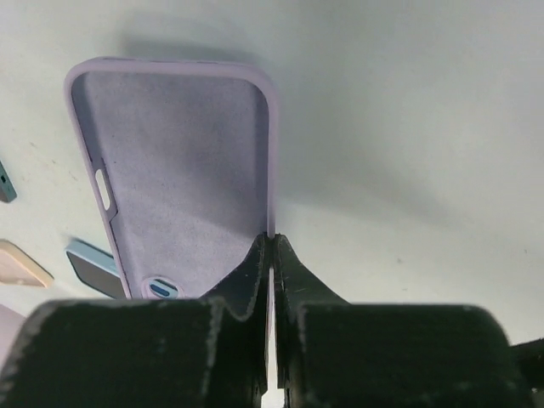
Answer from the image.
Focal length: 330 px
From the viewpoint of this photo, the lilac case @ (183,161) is 14.8 cm away.
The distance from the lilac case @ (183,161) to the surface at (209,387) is 12.6 cm.
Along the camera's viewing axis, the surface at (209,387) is 3.3 cm out.
